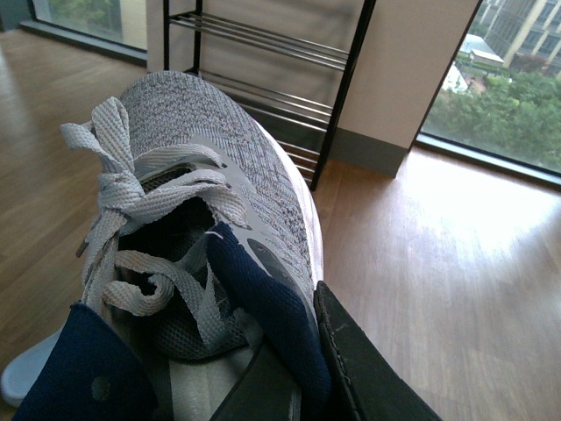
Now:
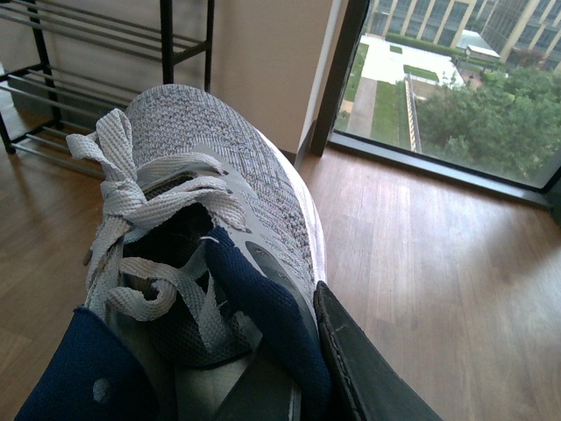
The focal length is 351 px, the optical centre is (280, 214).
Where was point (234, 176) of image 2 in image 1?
[233, 169]
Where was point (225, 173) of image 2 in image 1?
[224, 166]
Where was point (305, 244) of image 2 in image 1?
[303, 239]
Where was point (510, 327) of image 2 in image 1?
[515, 333]
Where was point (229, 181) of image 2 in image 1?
[228, 175]
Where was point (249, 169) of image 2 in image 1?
[247, 162]
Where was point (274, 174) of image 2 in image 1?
[273, 168]
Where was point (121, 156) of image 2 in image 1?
[118, 147]
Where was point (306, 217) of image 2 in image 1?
[304, 212]
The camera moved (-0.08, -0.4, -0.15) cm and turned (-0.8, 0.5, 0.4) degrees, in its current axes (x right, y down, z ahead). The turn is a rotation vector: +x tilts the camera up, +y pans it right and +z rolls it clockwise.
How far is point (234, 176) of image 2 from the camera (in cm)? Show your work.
Same point in image 1: (233, 169)
Lens distortion: small
Without the rotation = (233, 169) rotated by (0.8, -0.5, -0.4) degrees = (229, 164)
Disparity in y = 164 − 176 = -12 px
Pixels from centre = 164 − 214 = -50 px
Depth = (focal length × move down − pixels from centre × move ahead) / disparity = (351 × (-0.4) − (-50) × (-0.15)) / (-12) = (-140.4 − 7.5) / (-12) = -147.9 / (-12) = 12.3 cm
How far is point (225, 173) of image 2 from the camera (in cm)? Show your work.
Same point in image 1: (224, 166)
Lens distortion: small
Without the rotation = (224, 166) rotated by (0.8, -0.5, -0.4) degrees = (220, 161)
Disparity in y = 161 − 173 = -12 px
Pixels from centre = 161 − 214 = -53 px
Depth = (focal length × move down − pixels from centre × move ahead) / disparity = (351 × (-0.4) − (-53) × (-0.15)) / (-12) = (-140.4 − 7.95) / (-12) = -148.35 / (-12) = 12.4 cm
